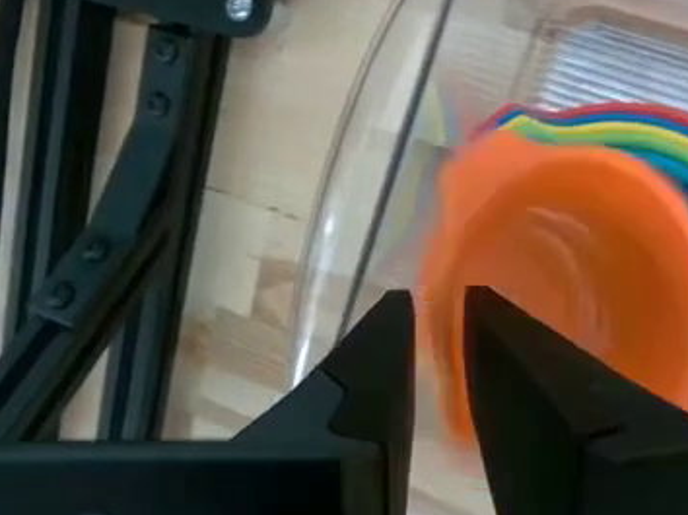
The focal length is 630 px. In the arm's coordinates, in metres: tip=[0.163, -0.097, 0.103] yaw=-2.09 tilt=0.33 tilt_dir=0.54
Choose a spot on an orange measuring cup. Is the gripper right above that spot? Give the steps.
Orange measuring cup: at (547, 236)
Going straight down, the gripper lands at: (507, 199)
Error right in the picture ≈ 0.017 m
Error up in the picture ≈ 0.006 m (measured parallel to the ground, though from here the point appears below the landing spot)
Picture right, in the arm's axes = (cos(yaw), sin(yaw)) = (cos(-2.09), sin(-2.09)) = (-0.496, -0.868)
Picture up, in the arm's axes = (-sin(yaw), cos(yaw)) = (0.868, -0.496)
Move = error right × picture right + error up × picture up = 0.017 × (-0.496, -0.868) + 0.006 × (0.868, -0.496) = (-0.003, -0.018) m
New position = tip + move = (0.163, -0.097) + (-0.003, -0.018) = (0.160, -0.115) m
Length of the move = √((-0.003)² + (-0.018)²) = 0.018 m
Lined up (within 0.02 m)? 0.018 < 0.02, so yes
